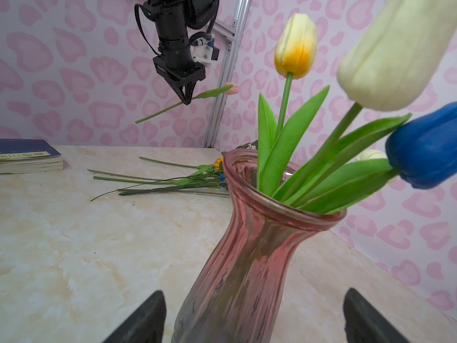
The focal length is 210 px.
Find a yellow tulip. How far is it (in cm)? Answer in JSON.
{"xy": [387, 69], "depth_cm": 7.6}
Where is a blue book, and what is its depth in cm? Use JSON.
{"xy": [36, 154], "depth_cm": 40.3}
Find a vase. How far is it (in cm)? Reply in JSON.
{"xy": [229, 309], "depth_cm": 17.1}
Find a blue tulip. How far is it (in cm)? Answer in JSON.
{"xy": [433, 146], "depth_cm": 9.7}
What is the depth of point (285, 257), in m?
0.162
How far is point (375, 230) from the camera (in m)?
0.554
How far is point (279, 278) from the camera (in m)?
0.171
